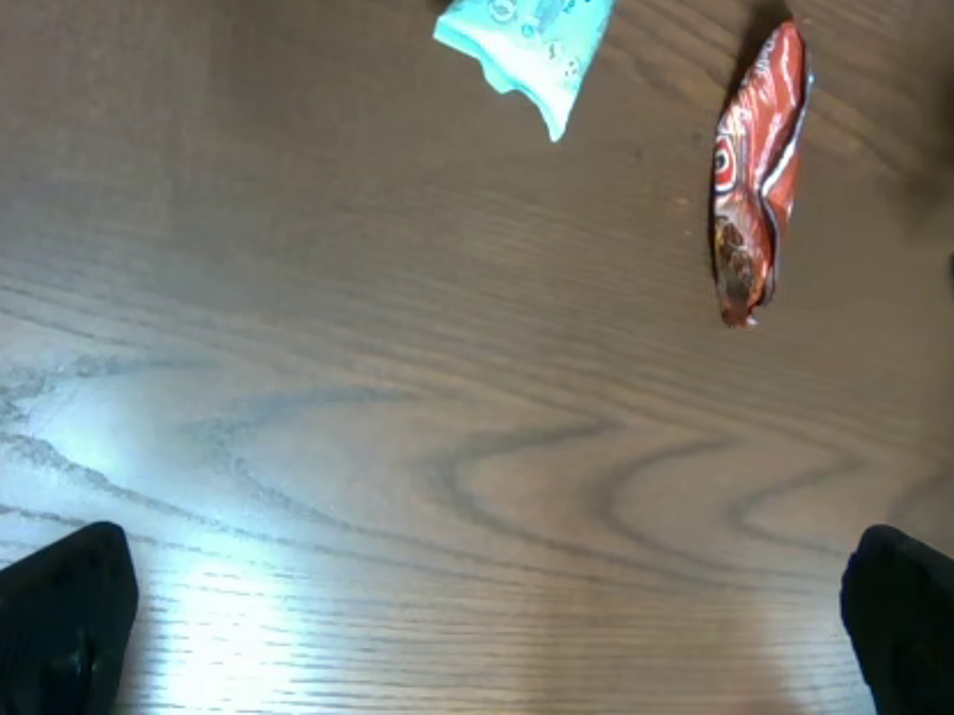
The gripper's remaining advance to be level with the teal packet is 28.5 cm.
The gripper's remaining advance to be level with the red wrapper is 33.0 cm.
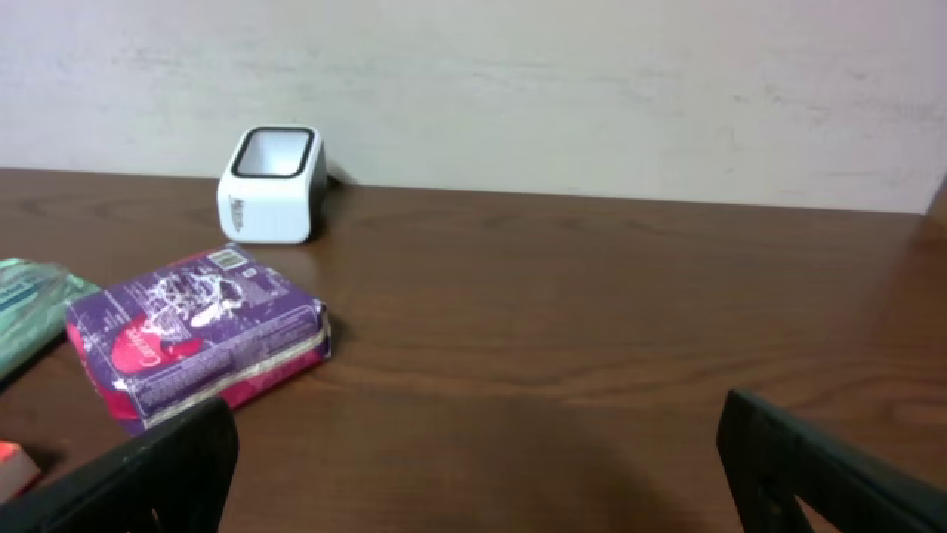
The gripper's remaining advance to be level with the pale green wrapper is 23.3 cm.
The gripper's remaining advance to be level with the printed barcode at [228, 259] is 24.7 cm.
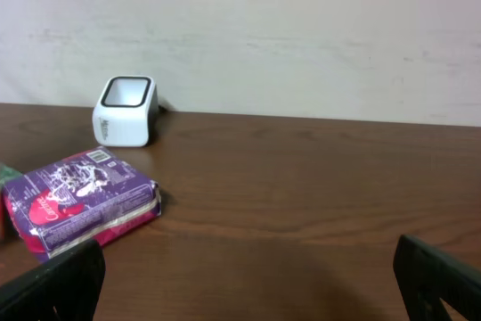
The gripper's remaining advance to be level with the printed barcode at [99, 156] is 24.7 cm.
